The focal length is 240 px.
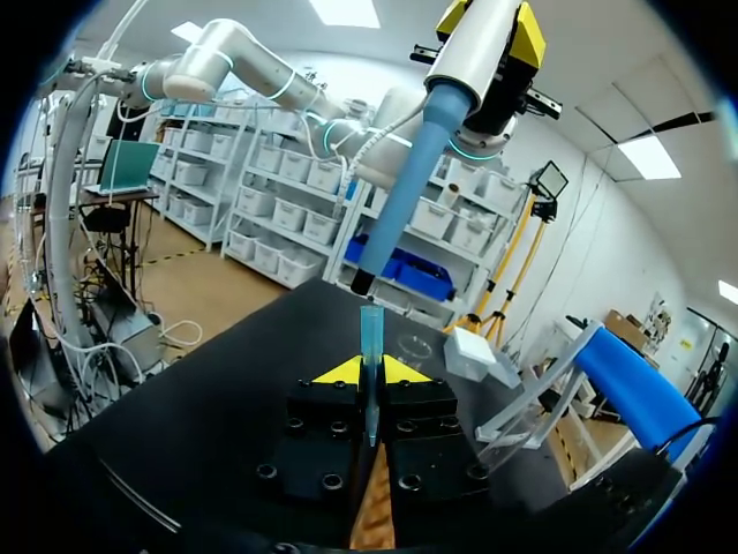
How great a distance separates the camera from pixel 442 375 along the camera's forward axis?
0.486m

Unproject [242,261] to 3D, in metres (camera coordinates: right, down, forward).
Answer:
(-1.249, -0.079, 2.087)

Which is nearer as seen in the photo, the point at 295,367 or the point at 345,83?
the point at 295,367

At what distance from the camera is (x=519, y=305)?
220.6 centimetres

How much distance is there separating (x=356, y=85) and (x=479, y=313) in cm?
250.9

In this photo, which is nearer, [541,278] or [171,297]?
[171,297]

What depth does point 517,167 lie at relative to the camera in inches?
77.08

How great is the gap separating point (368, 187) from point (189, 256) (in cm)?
181.2

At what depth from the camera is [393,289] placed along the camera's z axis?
2.109 meters

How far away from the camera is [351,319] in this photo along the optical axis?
1.915ft

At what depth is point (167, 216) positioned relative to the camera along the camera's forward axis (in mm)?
2248

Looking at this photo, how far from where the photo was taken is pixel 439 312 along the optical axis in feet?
7.275

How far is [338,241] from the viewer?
1.884 meters

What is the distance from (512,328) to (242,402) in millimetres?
2657

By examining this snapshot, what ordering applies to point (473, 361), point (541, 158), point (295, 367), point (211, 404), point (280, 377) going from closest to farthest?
point (211, 404) → point (280, 377) → point (295, 367) → point (473, 361) → point (541, 158)

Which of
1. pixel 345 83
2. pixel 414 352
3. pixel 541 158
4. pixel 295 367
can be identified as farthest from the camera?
pixel 345 83

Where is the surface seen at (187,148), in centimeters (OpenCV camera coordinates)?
(-223.6, -145.6, 200.4)

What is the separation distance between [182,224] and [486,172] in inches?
125.14

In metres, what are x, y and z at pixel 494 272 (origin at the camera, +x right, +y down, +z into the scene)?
(0.912, 0.024, 1.689)

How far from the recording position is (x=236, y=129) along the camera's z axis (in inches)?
89.51

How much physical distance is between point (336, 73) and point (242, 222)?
1.975 meters

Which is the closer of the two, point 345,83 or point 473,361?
point 473,361

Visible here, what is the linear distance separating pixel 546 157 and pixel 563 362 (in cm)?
254.6
